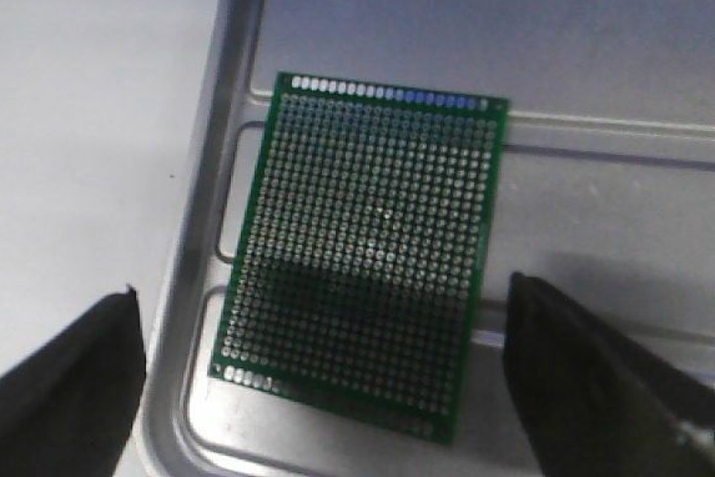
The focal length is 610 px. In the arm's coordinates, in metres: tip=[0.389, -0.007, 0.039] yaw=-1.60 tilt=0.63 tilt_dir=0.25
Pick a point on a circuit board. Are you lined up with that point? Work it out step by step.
Circuit board: pixel (366, 254)
Where the gripper would land, going straight down: (353, 329)
Offset right in the image ≈ 0.005 m
Offset up in the image ≈ 0.017 m
Image right, in the arm's axes = (cos(yaw), sin(yaw)) = (cos(-1.60), sin(-1.60)) = (-0.029, -1.000)
Image up, in the arm's axes = (-sin(yaw), cos(yaw)) = (1.000, -0.029)
Move = offset right × image right + offset up × image up = 0.005 × (-0.029, -1.000) + 0.017 × (1.000, -0.029) = (0.017, -0.005) m
Goal = tip + move = (0.389, -0.007) + (0.017, -0.005) = (0.406, -0.012) m
Length of the move = √(0.017² + (-0.005)²) = 0.018 m
Lined up (within 0.02 m)? 0.018 < 0.02, so yes
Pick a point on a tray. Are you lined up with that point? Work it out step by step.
Tray: pixel (197, 254)
Where the gripper would land, going straight down: (353, 329)
Offset right in the image ≈ -0.041 m
Offset up in the image ≈ 0.020 m
Image right, in the arm's axes = (cos(yaw), sin(yaw)) = (cos(-1.60), sin(-1.60)) = (-0.029, -1.000)
Image up, in the arm's axes = (-sin(yaw), cos(yaw)) = (1.000, -0.029)
Move = offset right × image right + offset up × image up = -0.041 × (-0.029, -1.000) + 0.020 × (1.000, -0.029) = (0.021, 0.040) m
Goal = tip + move = (0.389, -0.007) + (0.021, 0.040) = (0.410, 0.033) m
Length of the move = √(0.021² + 0.040²) = 0.045 m
Lined up (within 0.02 m)? 0.045 ≥ 0.02, so no
